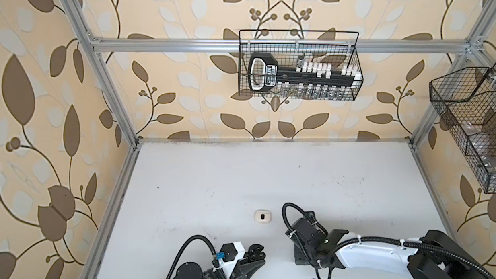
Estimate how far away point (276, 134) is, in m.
1.24
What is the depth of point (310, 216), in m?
0.83
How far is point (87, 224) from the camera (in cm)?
95.9
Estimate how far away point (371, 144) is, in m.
1.23
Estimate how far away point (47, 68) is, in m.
0.78
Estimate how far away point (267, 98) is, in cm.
111.8
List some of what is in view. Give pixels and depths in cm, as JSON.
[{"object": "black round charging case", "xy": [255, 253], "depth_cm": 73.6}, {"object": "black tool with white parts", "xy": [264, 75], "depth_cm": 85.6}]
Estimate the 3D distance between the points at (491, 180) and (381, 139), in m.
0.62
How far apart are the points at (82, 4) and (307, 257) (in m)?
0.95
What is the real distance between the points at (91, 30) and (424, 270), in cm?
107.7
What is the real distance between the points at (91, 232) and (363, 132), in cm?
109.5
